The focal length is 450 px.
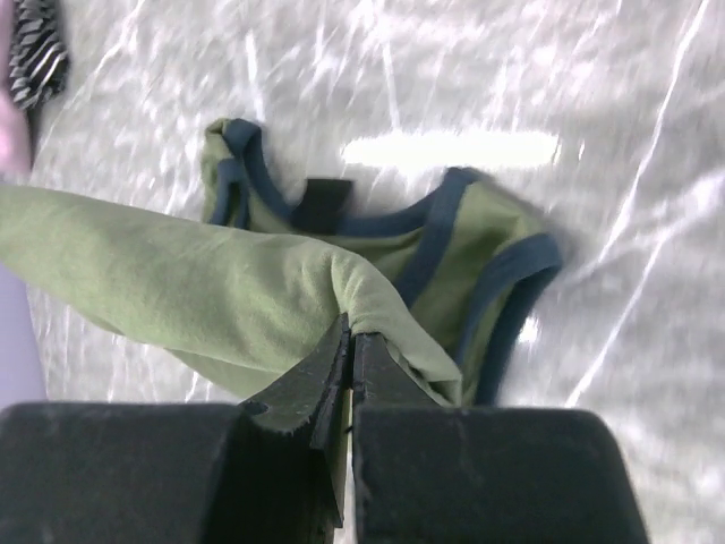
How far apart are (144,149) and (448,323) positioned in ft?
1.049

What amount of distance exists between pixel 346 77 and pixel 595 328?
20.4cm

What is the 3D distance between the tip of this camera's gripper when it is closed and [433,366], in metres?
0.030

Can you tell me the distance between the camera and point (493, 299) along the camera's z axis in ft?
0.780

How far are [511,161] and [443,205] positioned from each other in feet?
0.139

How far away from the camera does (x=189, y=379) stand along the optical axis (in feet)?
1.432

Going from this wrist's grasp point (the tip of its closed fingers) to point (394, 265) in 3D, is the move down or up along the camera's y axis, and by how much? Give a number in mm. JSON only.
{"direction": "up", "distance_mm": 21}

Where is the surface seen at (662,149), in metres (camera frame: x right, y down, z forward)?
(0.131, -0.054, 0.198)

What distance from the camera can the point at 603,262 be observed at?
8.69 inches

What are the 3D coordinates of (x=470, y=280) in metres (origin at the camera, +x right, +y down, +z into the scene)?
(0.056, 0.006, 0.251)

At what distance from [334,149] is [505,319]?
0.152 meters

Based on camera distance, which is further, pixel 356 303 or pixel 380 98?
pixel 380 98

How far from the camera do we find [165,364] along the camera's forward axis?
45.3cm

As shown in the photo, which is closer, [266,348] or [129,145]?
[266,348]

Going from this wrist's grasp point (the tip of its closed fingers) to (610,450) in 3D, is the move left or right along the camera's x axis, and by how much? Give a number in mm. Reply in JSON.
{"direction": "right", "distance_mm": 22}

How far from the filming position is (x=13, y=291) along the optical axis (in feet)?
2.047

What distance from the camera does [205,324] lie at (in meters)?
0.179

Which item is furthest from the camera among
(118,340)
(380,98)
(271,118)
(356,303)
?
(118,340)

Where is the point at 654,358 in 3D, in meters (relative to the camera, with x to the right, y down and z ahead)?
(0.139, 0.044, 0.217)

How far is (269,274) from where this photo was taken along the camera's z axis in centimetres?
16.9

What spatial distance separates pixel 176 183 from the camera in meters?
0.386

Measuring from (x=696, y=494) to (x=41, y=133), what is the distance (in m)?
0.654

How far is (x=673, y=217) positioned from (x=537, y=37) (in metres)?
0.107

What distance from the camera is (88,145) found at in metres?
0.448

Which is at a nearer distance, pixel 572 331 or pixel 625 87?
pixel 625 87

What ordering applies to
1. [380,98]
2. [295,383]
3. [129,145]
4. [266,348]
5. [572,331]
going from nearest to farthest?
[295,383]
[266,348]
[572,331]
[380,98]
[129,145]

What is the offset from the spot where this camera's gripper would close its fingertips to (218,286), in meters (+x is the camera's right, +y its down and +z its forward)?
(-0.056, -0.012, 0.029)
